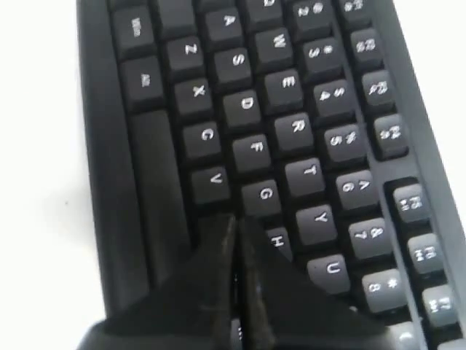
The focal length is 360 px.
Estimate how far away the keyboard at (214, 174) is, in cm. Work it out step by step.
Physical size ≈ 14.7 cm
Endpoints: (90, 174), (445, 174)
Size in the image = 445 − 90 = 355 px
Distance from the camera = focal length × physical size / size in the image = 360 × 14.7 / 355 = 14.9 cm
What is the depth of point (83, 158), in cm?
16.7
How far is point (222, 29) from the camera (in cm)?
15.7
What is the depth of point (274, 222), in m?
0.143
